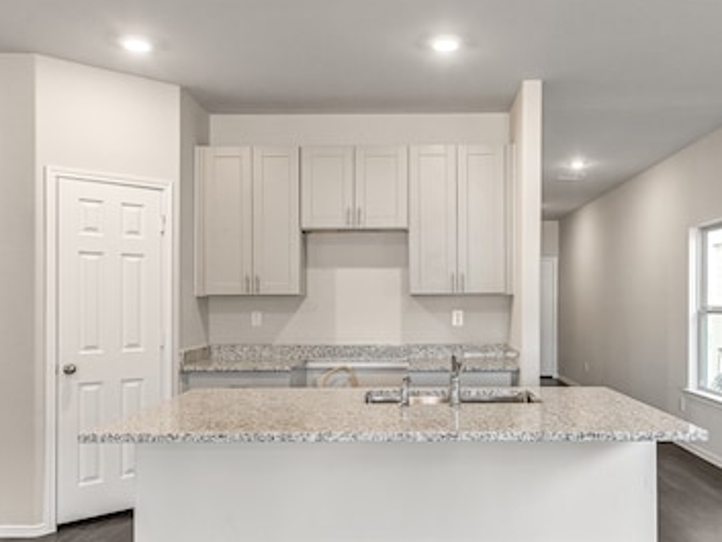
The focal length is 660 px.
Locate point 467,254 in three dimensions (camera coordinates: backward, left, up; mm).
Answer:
(-4578, -745, 108)

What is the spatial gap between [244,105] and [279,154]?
43 cm

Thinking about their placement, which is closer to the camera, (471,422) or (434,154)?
(471,422)

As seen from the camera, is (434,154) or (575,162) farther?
(575,162)

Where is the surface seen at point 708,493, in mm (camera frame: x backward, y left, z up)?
(-4258, -2338, -1501)

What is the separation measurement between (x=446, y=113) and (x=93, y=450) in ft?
10.7

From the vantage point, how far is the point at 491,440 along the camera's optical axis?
2122 mm

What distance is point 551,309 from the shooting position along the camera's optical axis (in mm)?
10647

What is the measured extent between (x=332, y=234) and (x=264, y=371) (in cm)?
121

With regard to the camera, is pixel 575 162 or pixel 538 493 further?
pixel 575 162

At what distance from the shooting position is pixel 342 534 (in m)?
2.29

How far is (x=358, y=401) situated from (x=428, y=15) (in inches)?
74.0

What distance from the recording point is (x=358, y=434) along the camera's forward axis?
79.9 inches

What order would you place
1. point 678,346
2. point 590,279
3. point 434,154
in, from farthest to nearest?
1. point 590,279
2. point 678,346
3. point 434,154

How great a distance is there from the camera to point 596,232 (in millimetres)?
8552

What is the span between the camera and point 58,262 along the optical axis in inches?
150

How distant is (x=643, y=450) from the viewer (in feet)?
7.38

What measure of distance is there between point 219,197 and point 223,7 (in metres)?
1.69

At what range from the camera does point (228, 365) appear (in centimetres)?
435

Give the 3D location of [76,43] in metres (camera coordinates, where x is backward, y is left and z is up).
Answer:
(-3.67, 1.52, 1.21)

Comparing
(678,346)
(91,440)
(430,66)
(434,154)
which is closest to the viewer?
(91,440)

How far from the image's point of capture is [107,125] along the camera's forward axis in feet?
13.3

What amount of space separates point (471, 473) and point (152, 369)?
250 centimetres
